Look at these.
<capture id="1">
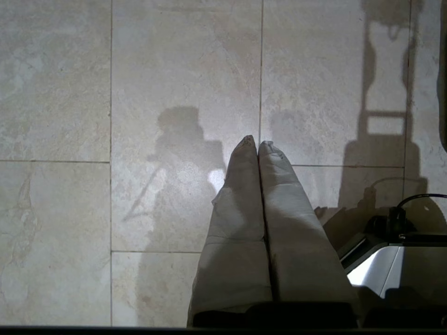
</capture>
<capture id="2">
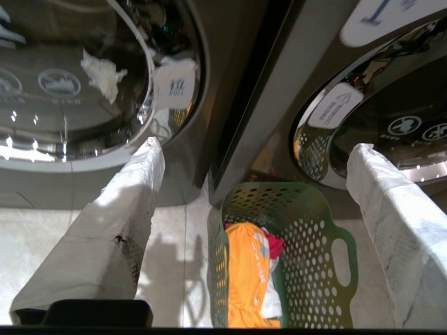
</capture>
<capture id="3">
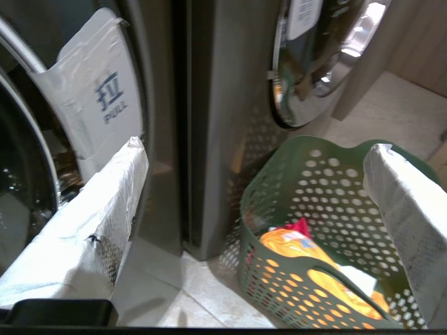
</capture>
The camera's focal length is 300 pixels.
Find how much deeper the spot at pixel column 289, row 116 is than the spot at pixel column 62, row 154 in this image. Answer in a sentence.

Subtracting the depth of the spot at pixel column 62, row 154 from that of the spot at pixel column 289, row 116 gives 30.1cm.

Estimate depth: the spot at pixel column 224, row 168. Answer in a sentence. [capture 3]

The distance between the lens and the spot at pixel column 224, row 168 is 41.7cm.

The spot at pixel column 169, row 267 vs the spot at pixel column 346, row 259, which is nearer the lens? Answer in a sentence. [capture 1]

The spot at pixel column 169, row 267 and the spot at pixel column 346, row 259 differ in depth, and the closer of them is the spot at pixel column 346, row 259.

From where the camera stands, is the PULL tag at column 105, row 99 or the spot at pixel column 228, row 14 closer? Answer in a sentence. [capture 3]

Between the PULL tag at column 105, row 99 and the spot at pixel column 228, row 14, the one more in the foreground is the PULL tag at column 105, row 99.

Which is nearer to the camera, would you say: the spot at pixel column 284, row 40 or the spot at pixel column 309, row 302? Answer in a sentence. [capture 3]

For the spot at pixel column 284, row 40 versus the spot at pixel column 309, row 302, closer to the camera is the spot at pixel column 284, row 40.

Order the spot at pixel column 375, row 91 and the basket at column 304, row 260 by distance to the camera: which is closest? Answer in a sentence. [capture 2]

Of the spot at pixel column 375, row 91 and the basket at column 304, row 260, the shallower in depth is the spot at pixel column 375, row 91.

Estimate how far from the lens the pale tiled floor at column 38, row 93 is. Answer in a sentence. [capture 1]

Measured from the camera, the pale tiled floor at column 38, row 93 is 64.8cm away.

